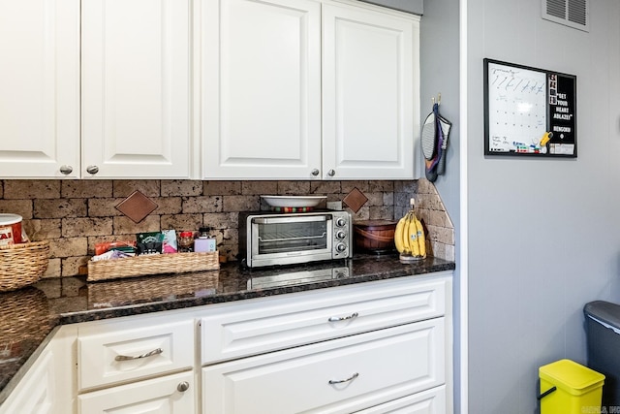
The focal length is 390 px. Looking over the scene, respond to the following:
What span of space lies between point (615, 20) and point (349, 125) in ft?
5.68

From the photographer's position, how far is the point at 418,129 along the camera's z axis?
2.06 m

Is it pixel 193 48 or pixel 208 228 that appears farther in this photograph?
pixel 208 228

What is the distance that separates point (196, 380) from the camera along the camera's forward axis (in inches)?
53.2

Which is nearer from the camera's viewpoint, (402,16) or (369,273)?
(369,273)

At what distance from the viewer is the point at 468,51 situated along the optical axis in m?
1.79

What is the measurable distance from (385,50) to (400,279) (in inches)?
45.0

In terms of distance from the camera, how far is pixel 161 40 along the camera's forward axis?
4.98ft

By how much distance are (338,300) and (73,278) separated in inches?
43.9

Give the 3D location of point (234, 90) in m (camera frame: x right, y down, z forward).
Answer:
(-0.32, -0.50, 1.64)

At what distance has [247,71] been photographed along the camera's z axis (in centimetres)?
166

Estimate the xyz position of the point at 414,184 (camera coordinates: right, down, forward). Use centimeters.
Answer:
(58, -12, 215)

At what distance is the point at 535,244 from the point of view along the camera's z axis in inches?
78.1

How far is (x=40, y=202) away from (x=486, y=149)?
1990mm

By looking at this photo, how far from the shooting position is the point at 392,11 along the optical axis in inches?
77.8

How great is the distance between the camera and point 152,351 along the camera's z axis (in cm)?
128

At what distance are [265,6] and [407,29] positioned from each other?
30.5 inches

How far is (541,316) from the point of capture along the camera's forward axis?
79.3 inches

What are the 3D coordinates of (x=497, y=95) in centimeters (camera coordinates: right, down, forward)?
(90, -53, 185)

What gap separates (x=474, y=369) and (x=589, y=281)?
95 cm

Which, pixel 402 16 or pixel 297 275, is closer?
pixel 297 275
